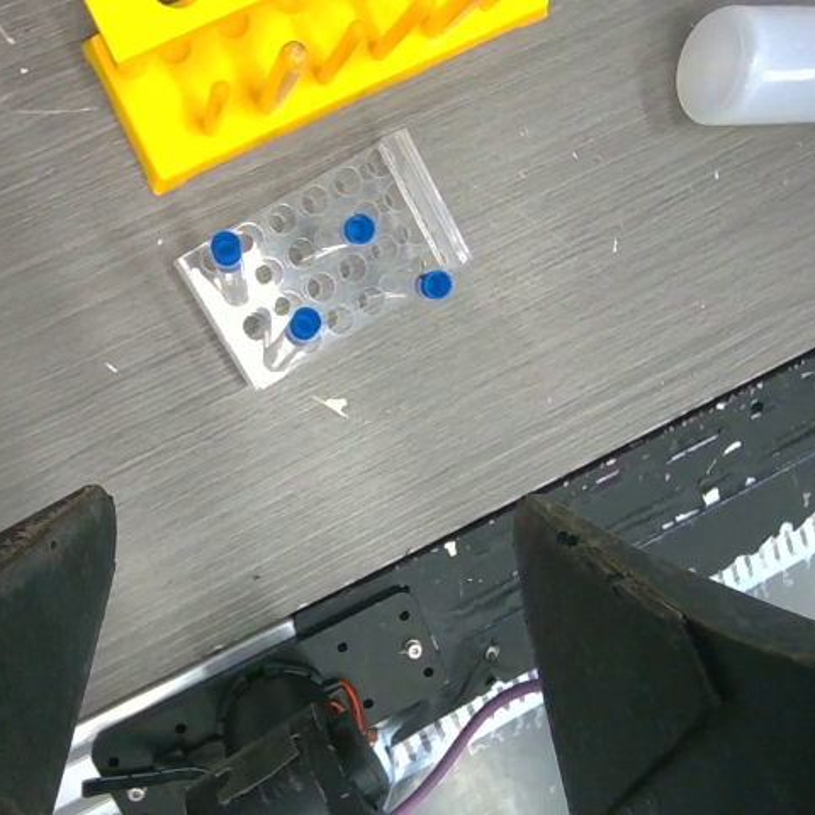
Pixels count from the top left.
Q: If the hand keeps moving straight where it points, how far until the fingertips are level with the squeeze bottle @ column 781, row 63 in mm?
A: Approx. 295 mm.
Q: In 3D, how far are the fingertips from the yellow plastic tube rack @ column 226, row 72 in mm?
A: Close to 282 mm.
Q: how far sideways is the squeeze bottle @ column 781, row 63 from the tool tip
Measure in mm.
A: Best guess: 238 mm right.
